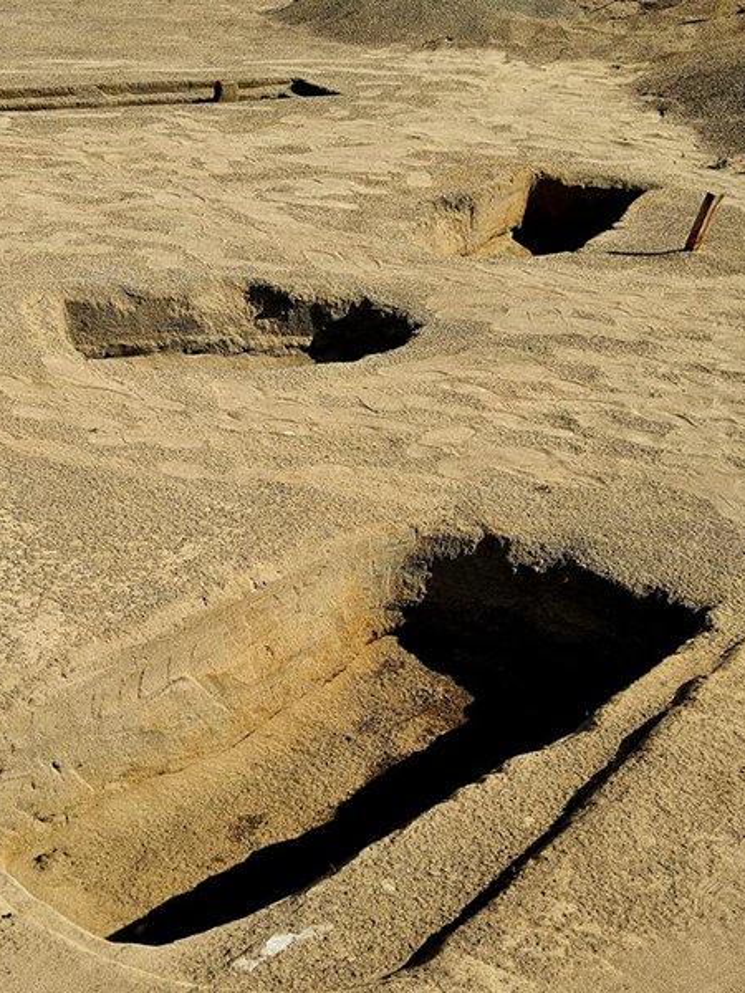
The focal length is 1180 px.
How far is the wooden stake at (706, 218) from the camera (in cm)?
621.1
